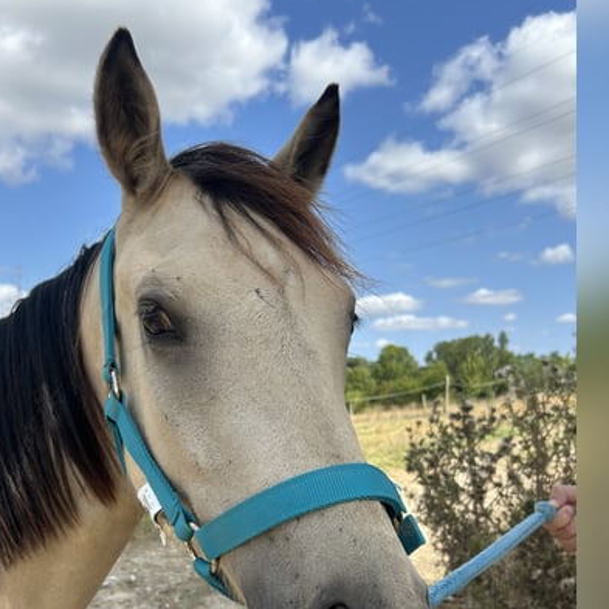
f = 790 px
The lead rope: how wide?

2.0cm

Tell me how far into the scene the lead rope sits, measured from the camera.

96.1cm

